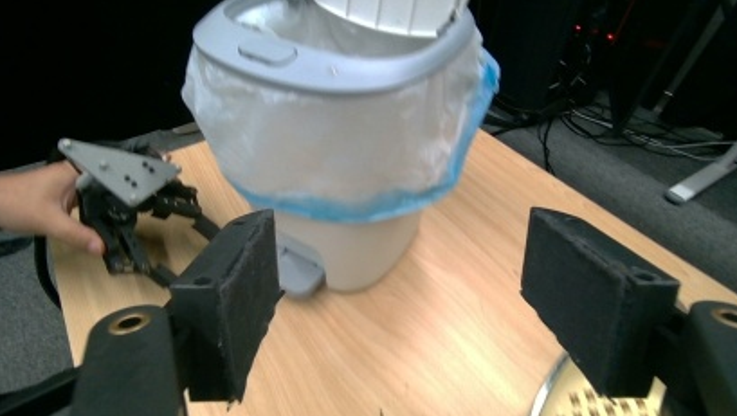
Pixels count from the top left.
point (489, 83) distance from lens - 324 mm
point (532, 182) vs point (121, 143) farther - point (532, 182)
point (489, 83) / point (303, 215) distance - 187 mm
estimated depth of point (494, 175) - 553 mm
